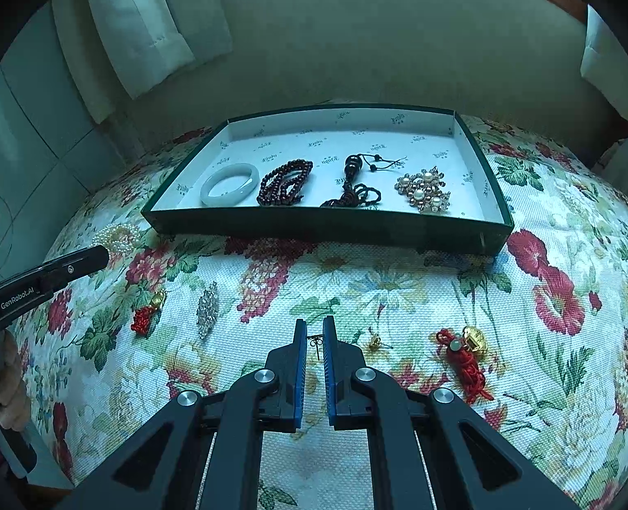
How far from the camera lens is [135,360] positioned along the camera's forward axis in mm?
154

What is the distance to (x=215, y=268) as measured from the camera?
0.197 m

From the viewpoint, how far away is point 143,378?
14.3cm

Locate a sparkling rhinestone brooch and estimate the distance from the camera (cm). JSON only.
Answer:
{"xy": [207, 309], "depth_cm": 16.4}

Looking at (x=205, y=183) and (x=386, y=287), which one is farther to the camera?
(x=205, y=183)

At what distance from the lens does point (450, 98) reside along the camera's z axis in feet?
1.300

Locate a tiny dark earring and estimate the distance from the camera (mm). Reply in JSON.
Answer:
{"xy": [315, 343], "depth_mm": 145}

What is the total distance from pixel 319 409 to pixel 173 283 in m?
0.159

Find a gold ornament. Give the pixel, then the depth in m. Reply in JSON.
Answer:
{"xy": [474, 339], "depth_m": 0.119}

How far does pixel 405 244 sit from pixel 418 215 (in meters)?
0.033

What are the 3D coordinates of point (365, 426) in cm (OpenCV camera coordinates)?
(1.6, 5.3, 6.4)

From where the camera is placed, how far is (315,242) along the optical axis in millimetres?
195

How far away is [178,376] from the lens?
0.142 metres

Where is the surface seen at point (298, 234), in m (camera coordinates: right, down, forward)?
(-0.012, -0.016, 0.194)

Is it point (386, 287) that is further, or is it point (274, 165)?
point (274, 165)

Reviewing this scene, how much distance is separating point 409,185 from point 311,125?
188mm

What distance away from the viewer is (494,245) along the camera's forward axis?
14.6 centimetres

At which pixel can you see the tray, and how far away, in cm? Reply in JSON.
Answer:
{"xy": [323, 226], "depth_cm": 17.8}

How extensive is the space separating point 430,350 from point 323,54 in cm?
53.2

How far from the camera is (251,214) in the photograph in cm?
18.4

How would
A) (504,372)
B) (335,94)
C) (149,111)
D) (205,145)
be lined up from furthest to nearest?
(149,111) → (335,94) → (205,145) → (504,372)
